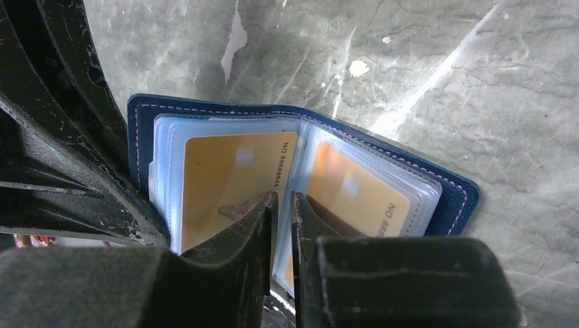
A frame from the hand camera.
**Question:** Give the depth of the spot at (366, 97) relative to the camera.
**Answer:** 0.12 m, roughly.

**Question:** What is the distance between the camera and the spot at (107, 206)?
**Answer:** Somewhere near 0.13 m.

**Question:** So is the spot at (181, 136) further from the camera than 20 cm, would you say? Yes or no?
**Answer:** no

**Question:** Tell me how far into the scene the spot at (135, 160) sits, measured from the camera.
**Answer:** 0.12 m.

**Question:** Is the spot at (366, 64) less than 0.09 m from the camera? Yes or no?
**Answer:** no

